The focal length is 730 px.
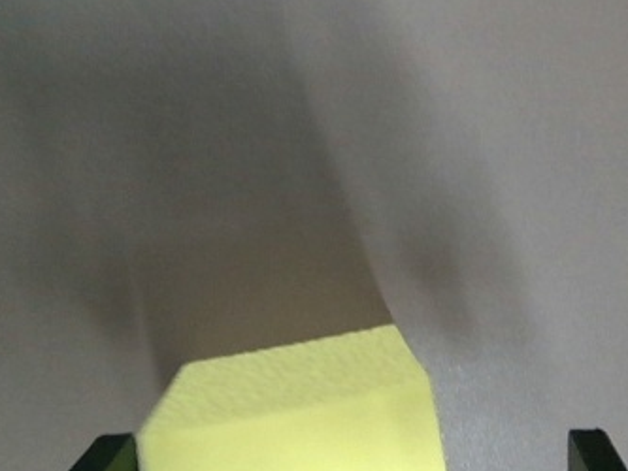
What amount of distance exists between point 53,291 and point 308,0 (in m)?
0.108

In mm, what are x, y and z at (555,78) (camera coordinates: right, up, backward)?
(73, 48, -212)

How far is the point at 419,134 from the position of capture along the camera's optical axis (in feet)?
0.697

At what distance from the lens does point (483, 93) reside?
0.212 m

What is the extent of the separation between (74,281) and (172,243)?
28 millimetres

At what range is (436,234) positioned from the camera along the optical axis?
214 mm

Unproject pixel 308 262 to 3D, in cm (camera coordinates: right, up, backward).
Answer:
(-0.1, -0.8, -21.4)

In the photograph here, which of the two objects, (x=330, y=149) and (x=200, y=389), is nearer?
(x=200, y=389)

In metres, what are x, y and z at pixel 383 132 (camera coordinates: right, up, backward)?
(0.021, 0.030, -0.212)

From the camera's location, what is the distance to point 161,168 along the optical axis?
0.211m

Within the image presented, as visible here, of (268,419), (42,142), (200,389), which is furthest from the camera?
(42,142)

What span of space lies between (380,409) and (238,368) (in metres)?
0.052

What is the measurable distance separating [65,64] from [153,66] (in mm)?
24

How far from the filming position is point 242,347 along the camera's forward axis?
215mm

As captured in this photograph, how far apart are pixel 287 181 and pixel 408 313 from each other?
52 mm

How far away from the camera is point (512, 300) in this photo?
0.708 ft

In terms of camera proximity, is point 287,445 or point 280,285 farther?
point 280,285

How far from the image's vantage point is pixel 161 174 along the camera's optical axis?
211 millimetres

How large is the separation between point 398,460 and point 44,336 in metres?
0.109

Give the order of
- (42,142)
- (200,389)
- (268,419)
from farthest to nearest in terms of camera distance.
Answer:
(42,142), (200,389), (268,419)

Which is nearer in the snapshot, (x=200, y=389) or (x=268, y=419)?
(x=268, y=419)

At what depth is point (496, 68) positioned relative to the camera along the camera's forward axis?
0.212 m

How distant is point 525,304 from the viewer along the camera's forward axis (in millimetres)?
216
